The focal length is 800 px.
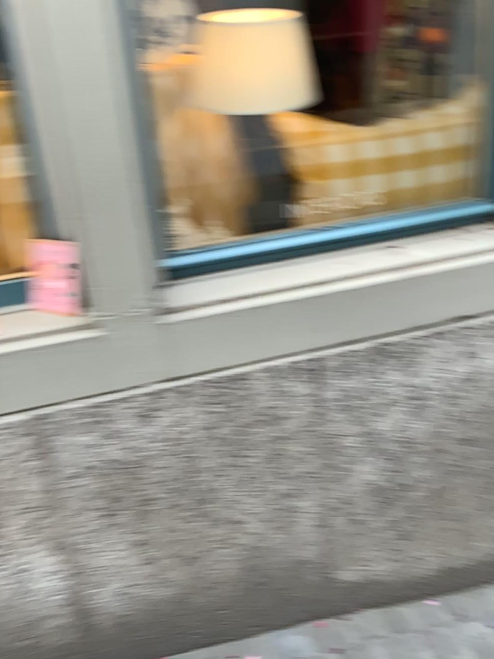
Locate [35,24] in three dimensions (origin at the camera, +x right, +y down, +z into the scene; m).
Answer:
(-0.38, -0.54, 1.47)

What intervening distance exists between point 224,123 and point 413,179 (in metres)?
0.50

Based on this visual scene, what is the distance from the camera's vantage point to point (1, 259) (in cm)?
191

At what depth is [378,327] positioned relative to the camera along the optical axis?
1827 mm

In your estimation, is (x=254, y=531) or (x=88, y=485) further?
(x=254, y=531)

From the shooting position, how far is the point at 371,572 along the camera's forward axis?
6.79 ft

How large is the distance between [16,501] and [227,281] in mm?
654

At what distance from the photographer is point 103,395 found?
66.7 inches

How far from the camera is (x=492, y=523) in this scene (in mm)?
2128

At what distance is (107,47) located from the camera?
1452 millimetres

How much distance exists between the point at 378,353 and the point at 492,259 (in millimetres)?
345

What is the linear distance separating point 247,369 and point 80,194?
1.67 feet

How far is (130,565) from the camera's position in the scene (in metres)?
1.85

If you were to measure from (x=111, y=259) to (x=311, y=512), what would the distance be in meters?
0.80

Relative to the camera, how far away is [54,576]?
181cm

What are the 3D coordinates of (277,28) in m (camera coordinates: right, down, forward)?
(0.07, -0.65, 1.76)

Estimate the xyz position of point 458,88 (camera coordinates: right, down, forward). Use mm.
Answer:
(533, -604, 2029)

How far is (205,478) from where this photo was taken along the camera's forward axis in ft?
5.99

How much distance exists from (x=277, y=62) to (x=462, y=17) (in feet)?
1.81
